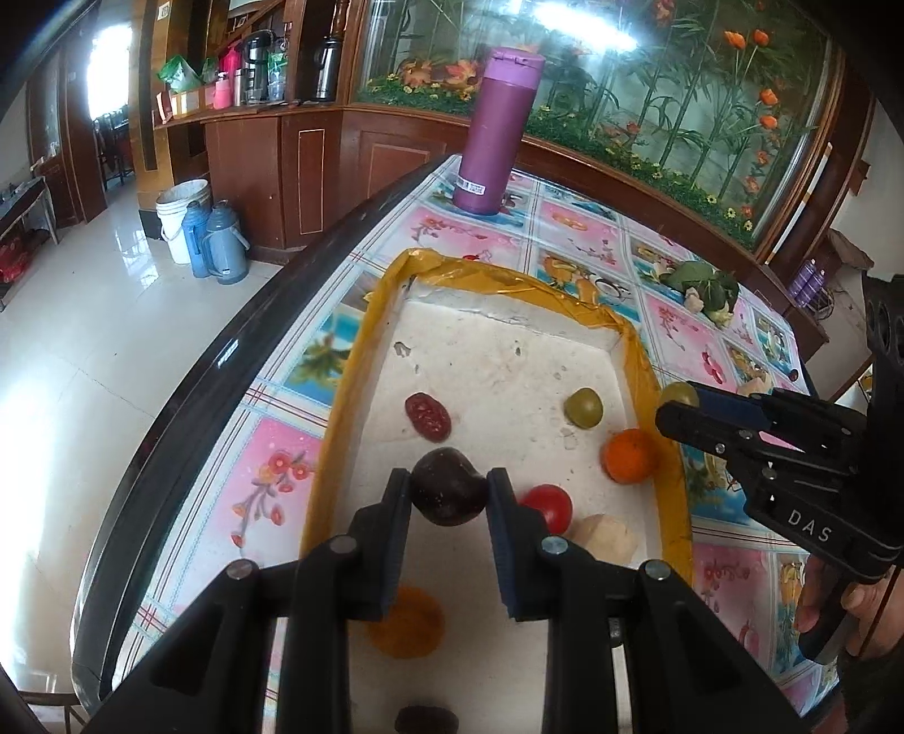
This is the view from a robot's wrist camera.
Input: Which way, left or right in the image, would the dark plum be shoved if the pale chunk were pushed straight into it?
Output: left
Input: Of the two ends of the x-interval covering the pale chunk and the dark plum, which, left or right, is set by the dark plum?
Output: left
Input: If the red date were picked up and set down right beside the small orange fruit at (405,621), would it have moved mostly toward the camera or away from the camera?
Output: toward the camera
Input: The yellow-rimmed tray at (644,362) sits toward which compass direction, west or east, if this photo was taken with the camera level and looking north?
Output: east
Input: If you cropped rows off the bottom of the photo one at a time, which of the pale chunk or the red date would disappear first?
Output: the pale chunk
